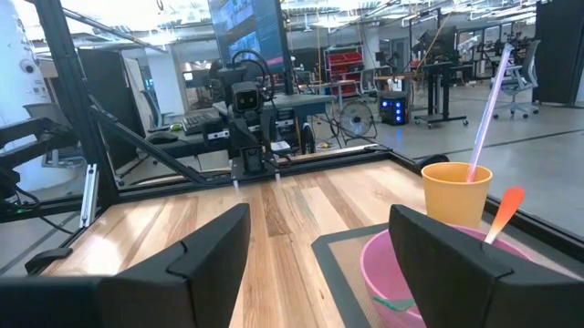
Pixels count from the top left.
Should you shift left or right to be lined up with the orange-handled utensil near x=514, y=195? Hmm, right.
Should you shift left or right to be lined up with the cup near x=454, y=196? Hmm, right.
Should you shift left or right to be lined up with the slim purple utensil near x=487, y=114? Hmm, right.
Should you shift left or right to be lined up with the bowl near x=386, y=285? Hmm, right.
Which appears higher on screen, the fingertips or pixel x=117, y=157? In the camera image, pixel x=117, y=157 appears higher than the fingertips.
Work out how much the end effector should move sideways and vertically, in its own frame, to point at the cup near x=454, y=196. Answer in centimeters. The in-plane displacement from the gripper axis to the cup near x=454, y=196 amounts to 18.8 cm right and 10.7 cm down.
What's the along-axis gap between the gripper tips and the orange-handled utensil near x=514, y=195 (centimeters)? Approximately 18.9 cm.
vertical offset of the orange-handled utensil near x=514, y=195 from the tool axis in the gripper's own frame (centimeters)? You'd move 8.5 cm down.
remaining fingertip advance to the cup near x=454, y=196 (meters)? 0.232 m or so.
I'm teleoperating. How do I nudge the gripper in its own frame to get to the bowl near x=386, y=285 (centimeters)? Move 8.9 cm right, 17.4 cm down and 15.4 cm forward.
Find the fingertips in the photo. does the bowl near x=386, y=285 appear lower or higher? In the photo, the bowl near x=386, y=285 appears lower than the fingertips.
